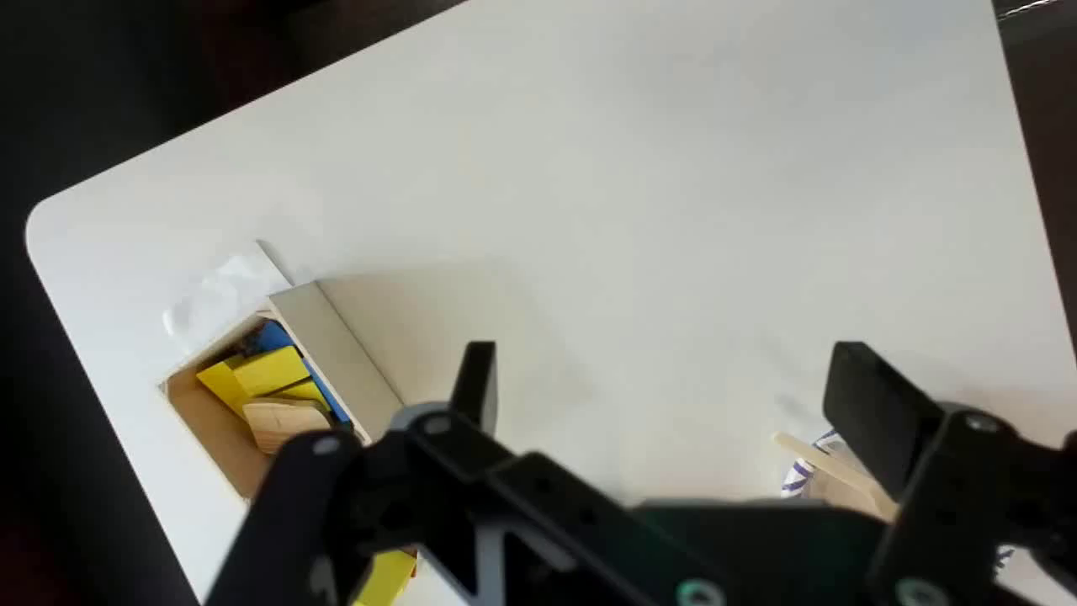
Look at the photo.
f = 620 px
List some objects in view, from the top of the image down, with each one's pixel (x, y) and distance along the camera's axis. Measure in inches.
clear plastic bag: [235, 289]; 20.6 in
wooden box: [318, 332]; 18.6 in
blue block: [272, 336]; 19.5 in
yellow block: [269, 372]; 19.7 in
yellow block: [220, 378]; 19.9 in
yellow block: [307, 389]; 19.7 in
wooden block: [272, 422]; 19.9 in
wooden stick: [842, 471]; 17.1 in

